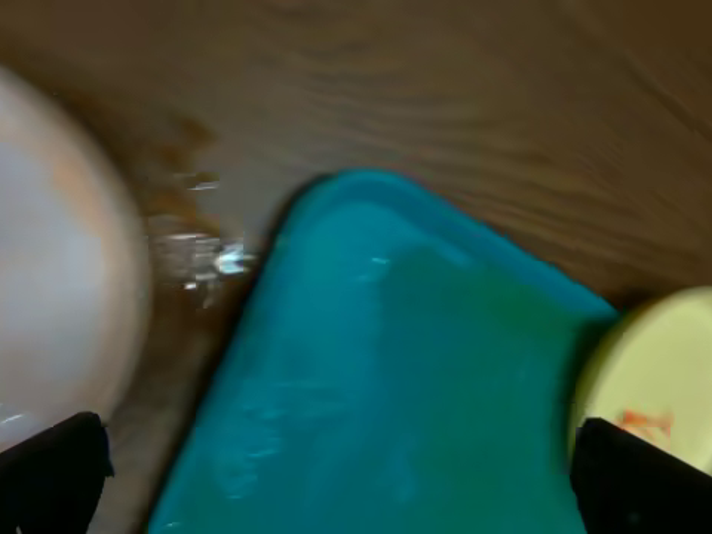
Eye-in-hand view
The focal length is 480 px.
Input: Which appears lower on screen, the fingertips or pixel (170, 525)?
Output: pixel (170, 525)
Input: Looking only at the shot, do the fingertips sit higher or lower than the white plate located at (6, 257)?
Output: lower
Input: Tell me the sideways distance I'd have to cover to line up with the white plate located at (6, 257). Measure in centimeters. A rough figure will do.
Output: left by 14
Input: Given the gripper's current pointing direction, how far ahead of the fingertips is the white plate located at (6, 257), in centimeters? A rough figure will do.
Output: 11
